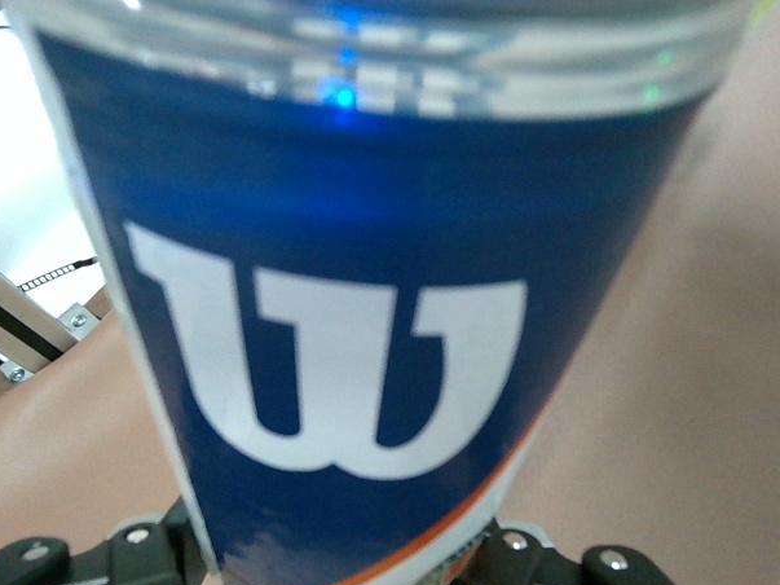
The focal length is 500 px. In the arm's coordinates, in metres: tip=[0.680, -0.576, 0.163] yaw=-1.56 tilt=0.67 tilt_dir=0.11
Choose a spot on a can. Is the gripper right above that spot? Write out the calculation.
Can: pixel (340, 324)
Spot straight below the gripper: (338, 505)
Offset right in the picture ≈ 0.020 m
Offset up in the picture ≈ -0.009 m, after correcting for the viewing angle (in raw pixels, the point is above the landing spot)
Picture right, in the arm's axes = (cos(yaw), sin(yaw)) = (cos(-1.56), sin(-1.56)) = (0.011, -1.000)
Picture up, in the arm's axes = (-sin(yaw), cos(yaw)) = (1.000, 0.011)
Move = offset right × picture right + offset up × picture up = 0.020 × (0.011, -1.000) + (-0.009) × (1.000, 0.011) = (-0.009, -0.020) m
New position = tip + move = (0.680, -0.576) + (-0.009, -0.020) = (0.671, -0.596) m
Length of the move = √((-0.009)² + (-0.020)²) = 0.022 m
Lined up (within 0.02 m)? 0.022 ≥ 0.02, so no
